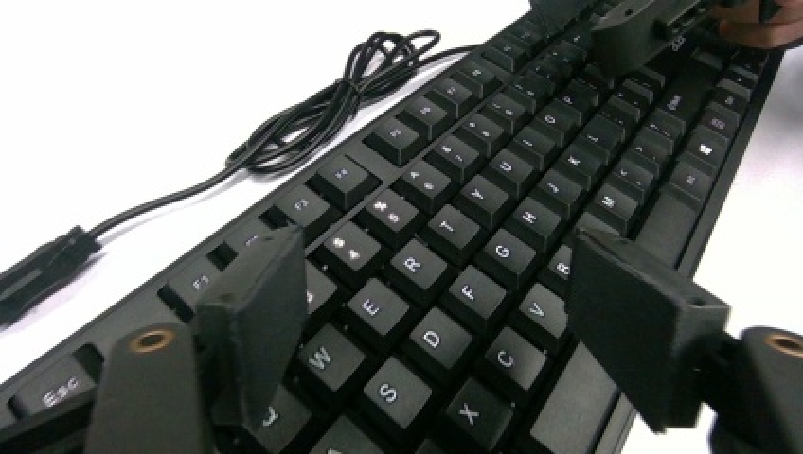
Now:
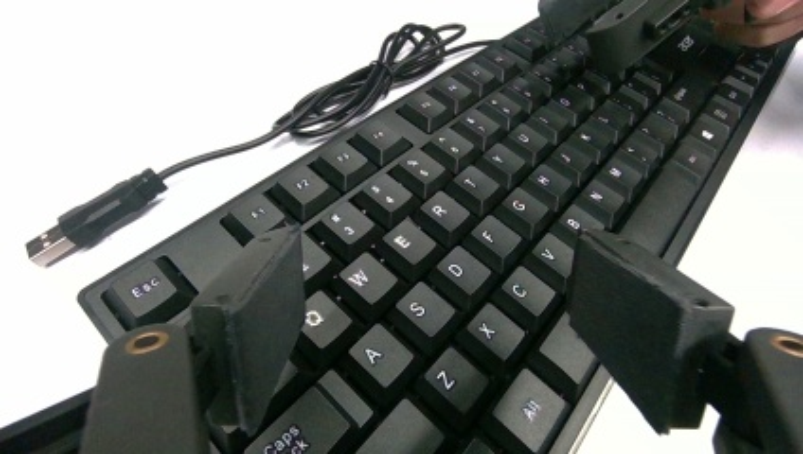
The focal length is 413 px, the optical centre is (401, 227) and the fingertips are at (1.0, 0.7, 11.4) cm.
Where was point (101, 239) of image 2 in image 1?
[20, 315]
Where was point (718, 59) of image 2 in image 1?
[712, 60]
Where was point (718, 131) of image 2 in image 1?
[716, 144]
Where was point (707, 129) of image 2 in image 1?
[704, 143]
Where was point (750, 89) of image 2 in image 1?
[747, 92]
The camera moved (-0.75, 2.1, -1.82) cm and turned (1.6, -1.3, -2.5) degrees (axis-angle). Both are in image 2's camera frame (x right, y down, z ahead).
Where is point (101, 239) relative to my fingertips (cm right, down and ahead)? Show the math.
Match in image 1: (20, 315)
Lens distortion: small
With the camera's turn undone = (20, 315) rotated by (-1.6, 1.3, 2.5) degrees = (31, 309)
Parallax in x = 31 - 101 = -70 px
Pixels from centre = 31 - 401 = -370 px
Depth = (focal length · move right - pixels from centre · move ahead) / parallax = (413 · (-0.75) - (-370) · (-1.82)) / (-70) = (-309.75 - 673.4) / (-70) = -983.15 / (-70) = 14.0 cm
Right of the camera = (x - centre x) · depth / focal length = (101 - 401) · 14.0 / 413 = -10.2 cm
Down from the camera = (y - centre y) · depth / focal length = (239 - 227) · 14.0 / 413 = 0.4 cm
Offset = (right, down, depth) - fingertips = (-10.2, 0.4, 14.0) - (1.0, 0.7, 11.4) = (-11.2, -0.3, 2.6) cm
Between the fingers? no
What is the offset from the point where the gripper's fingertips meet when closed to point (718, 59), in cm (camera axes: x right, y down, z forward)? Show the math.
Match in image 1: (712, 60)
Lens distortion: small
With the camera's turn undone = (712, 60) rotated by (-1.6, 1.3, 2.5) degrees = (730, 84)
Parallax in y = 84 - 59 = 25 px
Pixels from centre = 84 - 227 = -143 px
Depth = (focal length · move down - pixels from centre · move ahead) / parallax = (413 · 2.1 - (-143) · (-1.82)) / 25 = (867.3 - 260.26) / 25 = 607.04 / 25 = 24.3 cm
Right of the camera ≈ 18.9 cm
Down from the camera ≈ -10.0 cm
Offset = (right, down, depth) - fingertips = (18.9, -10.0, 24.3) - (1.0, 0.7, 11.4) = (17.9, -10.7, 12.9) cm
Between the fingers? no
